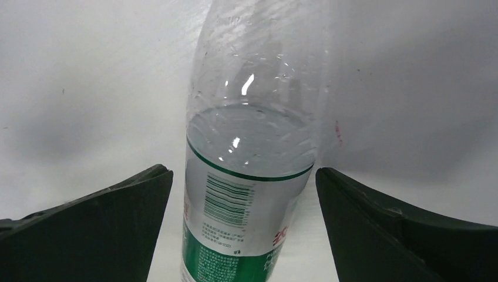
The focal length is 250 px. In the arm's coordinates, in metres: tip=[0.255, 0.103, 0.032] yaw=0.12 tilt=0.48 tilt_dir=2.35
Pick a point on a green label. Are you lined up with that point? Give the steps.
Green label: pixel (249, 177)
Where the gripper would land: (242, 170)
Gap right in the image: about 0.012 m
Gap up in the image: about 0.017 m, after correcting for the viewing angle (in raw pixels, the point is below the landing spot)
Image right, in the arm's axes = (cos(yaw), sin(yaw)) = (cos(0.12), sin(0.12)) = (0.993, 0.120)
Image up, in the arm's axes = (-sin(yaw), cos(yaw)) = (-0.120, 0.993)
Move = gap right * image right + gap up * image up = 0.012 * (0.993, 0.120) + 0.017 * (-0.120, 0.993) = (0.010, 0.018) m
Goal = tip + move = (0.255, 0.103) + (0.010, 0.018) = (0.265, 0.121) m
Length of the move = sqrt(0.010^2 + 0.018^2) = 0.021 m
Lined up (within 0.02 m)? 0.021 >= 0.02, so no
